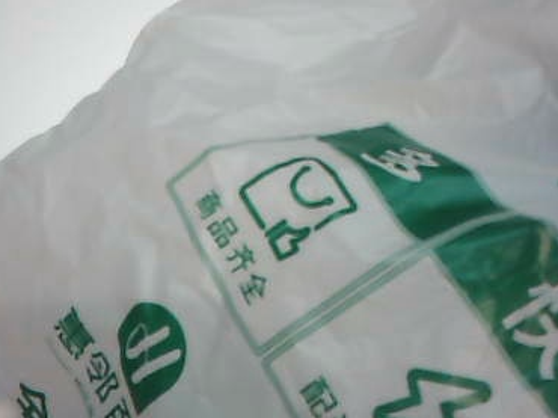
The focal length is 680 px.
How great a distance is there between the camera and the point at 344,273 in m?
0.146

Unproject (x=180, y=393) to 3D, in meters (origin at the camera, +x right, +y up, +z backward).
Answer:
(-0.022, -0.040, -0.151)

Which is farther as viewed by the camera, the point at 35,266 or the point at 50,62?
the point at 50,62

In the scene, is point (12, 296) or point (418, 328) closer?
point (418, 328)

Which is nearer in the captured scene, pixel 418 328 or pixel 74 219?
pixel 418 328

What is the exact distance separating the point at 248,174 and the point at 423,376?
5.7 cm

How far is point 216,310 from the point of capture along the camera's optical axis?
151mm

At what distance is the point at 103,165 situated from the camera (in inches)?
6.53

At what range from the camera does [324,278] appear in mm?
146

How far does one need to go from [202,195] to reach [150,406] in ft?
0.158

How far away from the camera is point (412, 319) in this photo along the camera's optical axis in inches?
5.56

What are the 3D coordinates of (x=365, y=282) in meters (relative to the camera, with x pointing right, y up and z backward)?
(0.018, -0.015, -0.145)

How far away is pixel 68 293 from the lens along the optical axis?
0.524 ft

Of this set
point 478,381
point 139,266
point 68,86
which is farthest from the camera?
point 68,86

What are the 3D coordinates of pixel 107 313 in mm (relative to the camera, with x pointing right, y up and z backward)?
(-39, -24, -156)

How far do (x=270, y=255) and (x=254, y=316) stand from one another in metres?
0.013

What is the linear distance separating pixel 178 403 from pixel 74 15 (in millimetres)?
238

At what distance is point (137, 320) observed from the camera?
0.506 ft

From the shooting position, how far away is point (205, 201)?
0.510 feet

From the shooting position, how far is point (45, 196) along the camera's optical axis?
16.6 cm

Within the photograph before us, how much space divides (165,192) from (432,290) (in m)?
0.064

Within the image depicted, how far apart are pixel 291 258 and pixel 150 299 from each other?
1.34 inches

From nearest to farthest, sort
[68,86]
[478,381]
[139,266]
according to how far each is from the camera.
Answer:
[478,381]
[139,266]
[68,86]
